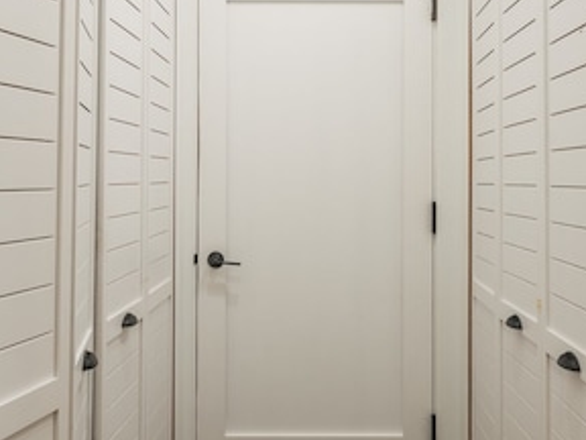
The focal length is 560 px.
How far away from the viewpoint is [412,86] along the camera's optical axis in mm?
2139

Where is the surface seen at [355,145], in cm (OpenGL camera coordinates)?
(24, 29, -216)

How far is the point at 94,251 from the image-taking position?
145 cm

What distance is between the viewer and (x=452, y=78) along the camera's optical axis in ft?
6.81

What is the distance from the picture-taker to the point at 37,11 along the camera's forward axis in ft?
3.38

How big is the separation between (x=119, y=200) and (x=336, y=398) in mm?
1175

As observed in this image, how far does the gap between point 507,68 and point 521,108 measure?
0.18 meters

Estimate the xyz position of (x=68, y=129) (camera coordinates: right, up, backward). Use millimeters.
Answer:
(-441, 181, -1116)

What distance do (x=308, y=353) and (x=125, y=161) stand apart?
3.45ft

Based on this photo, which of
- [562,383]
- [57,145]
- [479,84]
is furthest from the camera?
[479,84]

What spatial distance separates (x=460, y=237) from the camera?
208 centimetres

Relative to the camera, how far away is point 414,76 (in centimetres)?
214

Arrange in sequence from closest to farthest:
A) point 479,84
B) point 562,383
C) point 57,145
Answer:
1. point 57,145
2. point 562,383
3. point 479,84

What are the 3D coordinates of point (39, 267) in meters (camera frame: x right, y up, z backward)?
(-0.47, -0.09, -1.07)

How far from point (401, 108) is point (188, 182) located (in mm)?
864

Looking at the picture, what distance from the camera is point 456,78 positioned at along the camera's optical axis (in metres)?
2.07

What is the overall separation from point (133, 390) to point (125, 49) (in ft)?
3.25

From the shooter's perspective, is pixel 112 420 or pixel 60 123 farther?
pixel 112 420

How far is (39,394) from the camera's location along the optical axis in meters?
1.07

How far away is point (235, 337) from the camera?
7.24 ft

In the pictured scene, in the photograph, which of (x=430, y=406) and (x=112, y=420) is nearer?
(x=112, y=420)

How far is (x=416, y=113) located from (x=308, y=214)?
0.57 meters
